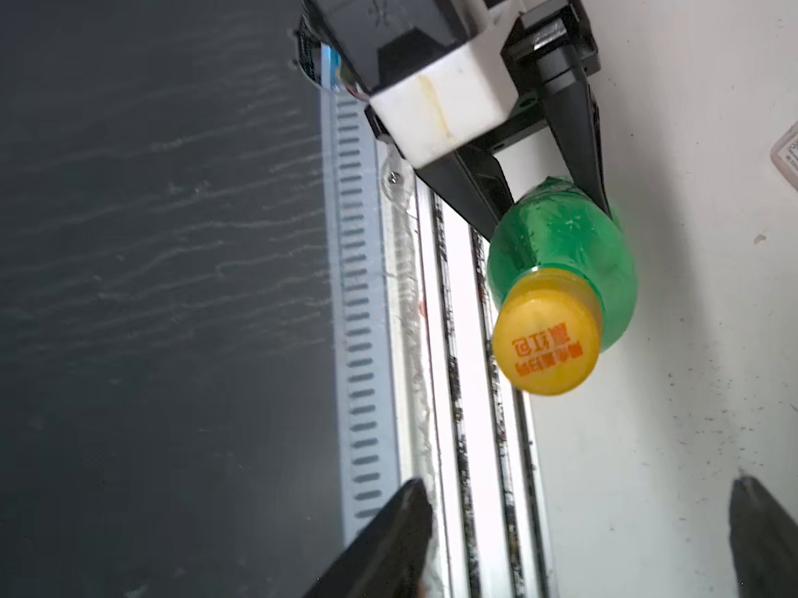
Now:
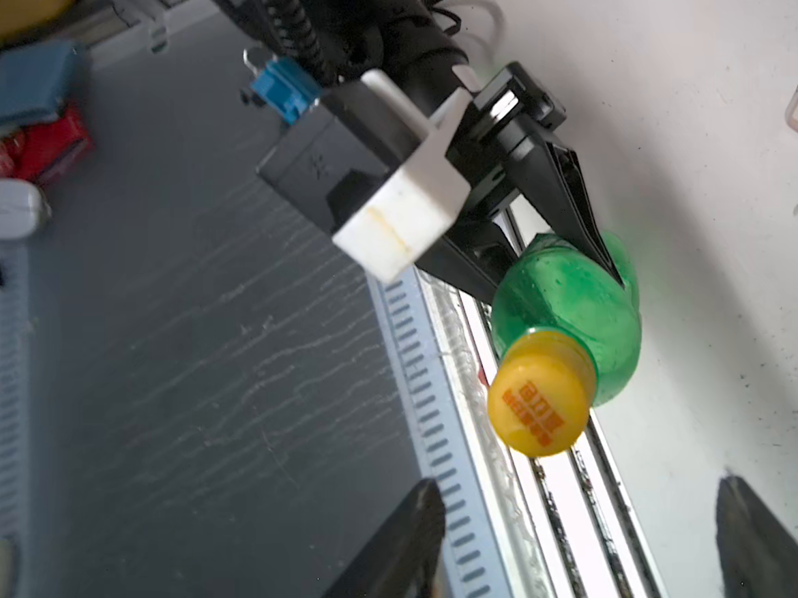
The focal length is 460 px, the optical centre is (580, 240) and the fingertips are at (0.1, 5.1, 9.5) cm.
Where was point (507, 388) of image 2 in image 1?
[518, 318]
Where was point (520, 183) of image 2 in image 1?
[551, 116]
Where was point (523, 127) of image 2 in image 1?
[568, 58]
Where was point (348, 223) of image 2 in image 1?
[395, 86]
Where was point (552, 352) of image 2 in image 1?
[571, 293]
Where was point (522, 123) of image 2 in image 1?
[567, 54]
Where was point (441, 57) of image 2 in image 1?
out of view
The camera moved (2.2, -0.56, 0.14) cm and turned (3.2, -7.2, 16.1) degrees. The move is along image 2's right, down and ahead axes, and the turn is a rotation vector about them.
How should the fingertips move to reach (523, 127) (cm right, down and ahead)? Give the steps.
In image 1: (568, 58)
Lens distortion: small
Corrected for the turn = (568, 58) rotated by (-3.2, 7.2, -16.1) degrees = (579, 89)
Shift in x = 579 − 523 = 56 px
Pixels from centre = 579 − 580 = -1 px
Depth = (focal length × move right − pixels from centre × move ahead) / shift = (460 × 2.2 − (-1) × 0.14) / 56 = (1012 − (-0.14)) / 56 = 1012.14 / 56 = 18.1 cm
Right of the camera ≈ -2.3 cm
Down from the camera ≈ -4.1 cm
Offset = (right, down, depth) − fingertips = (-2.3, -4.1, 18.1) − (0.1, 5.1, 9.5) = (-2.4, -9.2, 8.6) cm
Between the fingers? no
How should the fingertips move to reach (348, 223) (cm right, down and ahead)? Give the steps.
In image 1: (395, 86)
Lens distortion: small
Corrected for the turn = (395, 86) rotated by (-3.2, 7.2, -16.1) degrees = (431, 166)
Shift in x = 431 − 348 = 83 px
Pixels from centre = 431 − 580 = -149 px
Depth = (focal length × move right − pixels from centre × move ahead) / shift = (460 × 2.2 − (-149) × 0.14) / 83 = (1012 − (-20.86)) / 83 = 1032.86 / 83 = 12.4 cm
Right of the camera = (x − centre x) × depth / focal length = (348 − 580) × 12.4 / 460 = -6.3 cm
Down from the camera = (y − centre y) × depth / focal length = (223 − 240) × 12.4 / 460 = -0.5 cm
Offset = (right, down, depth) − fingertips = (-6.3, -0.5, 12.4) − (0.1, 5.1, 9.5) = (-6.4, -5.6, 2.9) cm
Between the fingers? no
